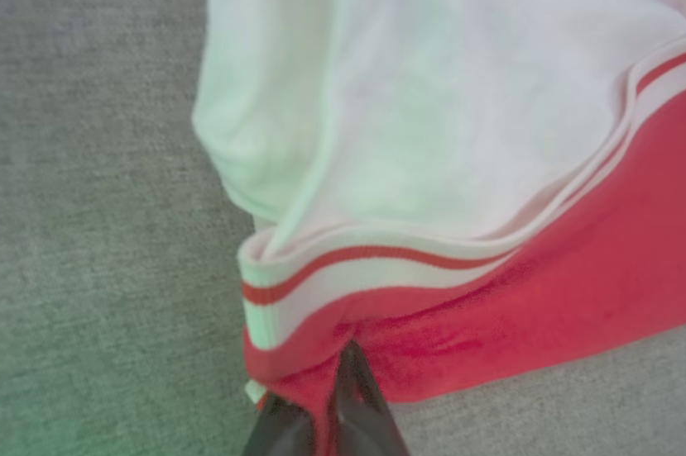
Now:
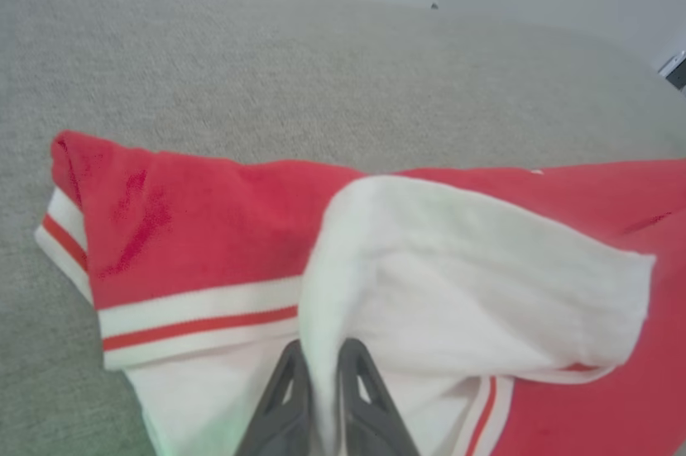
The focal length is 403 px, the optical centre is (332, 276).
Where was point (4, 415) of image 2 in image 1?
[194, 387]
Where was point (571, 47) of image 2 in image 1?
out of view
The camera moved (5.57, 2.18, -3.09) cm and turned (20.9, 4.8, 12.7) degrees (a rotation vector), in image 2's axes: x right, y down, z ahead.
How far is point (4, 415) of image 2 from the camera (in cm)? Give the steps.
Match in image 1: (194, 387)
Lens distortion: too large to triangulate
Depth by eye ≈ 9.7 cm
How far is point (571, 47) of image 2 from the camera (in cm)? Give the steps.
Match in image 1: out of view, so can't triangulate
Depth by eye ≈ 35.4 cm
